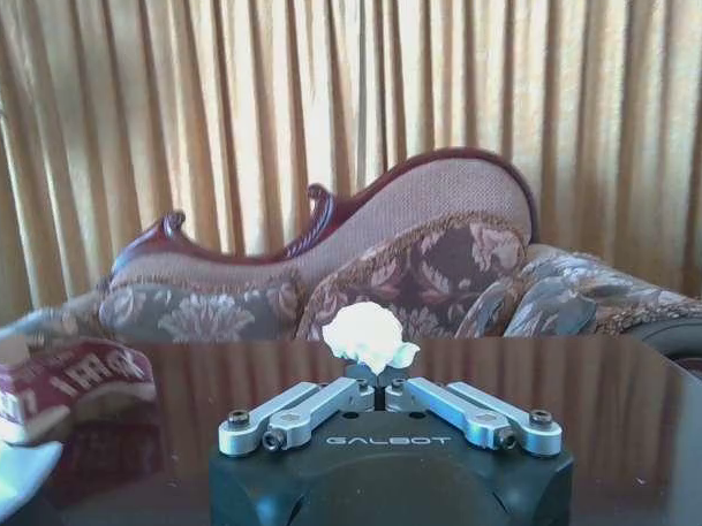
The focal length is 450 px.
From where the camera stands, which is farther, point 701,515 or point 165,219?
point 165,219

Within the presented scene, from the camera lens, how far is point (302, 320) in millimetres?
1518

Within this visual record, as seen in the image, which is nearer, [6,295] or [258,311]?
[258,311]

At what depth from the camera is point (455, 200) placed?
1.59m

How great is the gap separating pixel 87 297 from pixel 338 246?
0.97 m

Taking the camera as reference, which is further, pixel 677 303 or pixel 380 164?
pixel 380 164

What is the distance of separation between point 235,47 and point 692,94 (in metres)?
2.10

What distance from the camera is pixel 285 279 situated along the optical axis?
1.56 metres

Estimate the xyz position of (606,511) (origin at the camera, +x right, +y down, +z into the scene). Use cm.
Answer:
(15.3, 14.9, 26.5)

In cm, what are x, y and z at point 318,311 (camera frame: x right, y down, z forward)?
(-10.4, 15.7, 146.0)

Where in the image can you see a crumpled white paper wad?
(367,336)

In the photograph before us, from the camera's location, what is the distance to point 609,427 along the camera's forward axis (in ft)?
1.13

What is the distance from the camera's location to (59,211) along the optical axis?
2.29m

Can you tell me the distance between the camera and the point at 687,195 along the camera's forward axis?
2.10m

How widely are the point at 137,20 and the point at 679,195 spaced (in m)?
2.69

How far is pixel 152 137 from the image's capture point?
2.23 metres

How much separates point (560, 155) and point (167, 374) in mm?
2153

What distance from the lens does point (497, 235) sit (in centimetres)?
140.9
